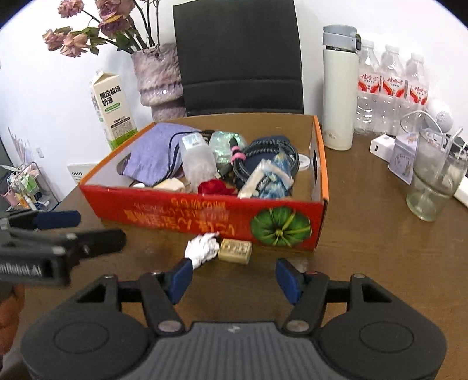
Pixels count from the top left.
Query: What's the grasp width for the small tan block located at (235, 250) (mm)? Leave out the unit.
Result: 33
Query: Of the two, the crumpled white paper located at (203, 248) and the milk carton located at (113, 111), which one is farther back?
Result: milk carton
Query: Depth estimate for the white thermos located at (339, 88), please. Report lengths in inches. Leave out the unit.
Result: 11.4
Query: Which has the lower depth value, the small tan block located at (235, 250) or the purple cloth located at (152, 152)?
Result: small tan block
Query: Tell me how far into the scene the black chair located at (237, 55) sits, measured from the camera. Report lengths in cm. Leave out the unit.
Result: 33.8
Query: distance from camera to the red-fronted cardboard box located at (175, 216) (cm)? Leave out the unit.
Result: 23.3
